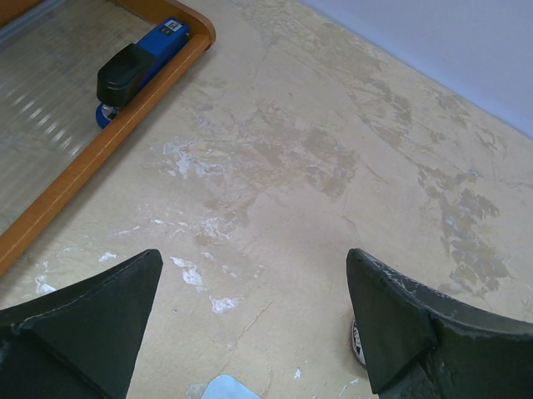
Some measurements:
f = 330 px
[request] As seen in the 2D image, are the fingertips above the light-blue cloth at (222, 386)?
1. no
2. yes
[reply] 2. yes
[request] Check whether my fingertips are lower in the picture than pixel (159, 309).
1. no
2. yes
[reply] 1. no
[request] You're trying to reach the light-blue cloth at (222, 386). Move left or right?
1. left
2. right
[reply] 1. left
